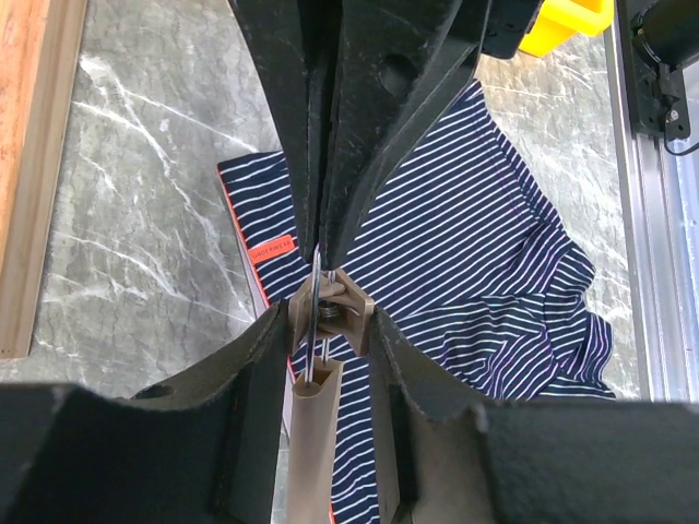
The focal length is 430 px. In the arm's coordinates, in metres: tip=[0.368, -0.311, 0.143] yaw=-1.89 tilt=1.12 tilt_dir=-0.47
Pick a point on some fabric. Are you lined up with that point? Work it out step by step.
Fabric: at (464, 251)
Where the gripper would land if lowered vertically: (331, 315)
Offset right in the picture: about 0.135 m
Offset up in the picture: about 0.064 m
Picture right, in the arm's axes = (cos(yaw), sin(yaw)) = (cos(-1.89), sin(-1.89)) = (-0.314, -0.949)
Picture up, in the arm's axes = (-sin(yaw), cos(yaw)) = (0.949, -0.314)
Move = offset right * picture right + offset up * picture up = 0.135 * (-0.314, -0.949) + 0.064 * (0.949, -0.314) = (0.018, -0.148) m
Goal = tip + move = (0.368, -0.311) + (0.018, -0.148) = (0.386, -0.459) m
Distance to move = sqrt(0.018^2 + (-0.148)^2) = 0.149 m
Lined up (within 0.02 m)? 0.149 >= 0.02, so no
